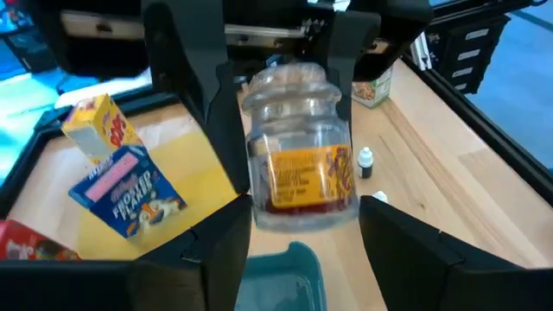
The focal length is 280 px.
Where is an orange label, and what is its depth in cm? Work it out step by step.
Location: (309, 172)
Edges: (269, 181), (352, 171)
Size in the image = √((352 - 269)² + (181 - 171)²) = 84 px
True size ≈ 3.2 cm
Distance = focal length · true size / size in the image = 280 · 3.2 / 84 = 10.7 cm
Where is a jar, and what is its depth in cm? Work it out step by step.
Location: (298, 142)
Edges: (290, 65), (308, 230)
Size in the image = √((308 - 290)² + (230 - 65)²) = 166 px
True size ≈ 6.2 cm
Distance = focal length · true size / size in the image = 280 · 6.2 / 166 = 10.5 cm
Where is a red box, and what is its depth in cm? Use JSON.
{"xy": [23, 244], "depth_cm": 26.8}
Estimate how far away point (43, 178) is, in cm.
48.3
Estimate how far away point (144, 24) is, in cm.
10.9
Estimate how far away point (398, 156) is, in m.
0.379
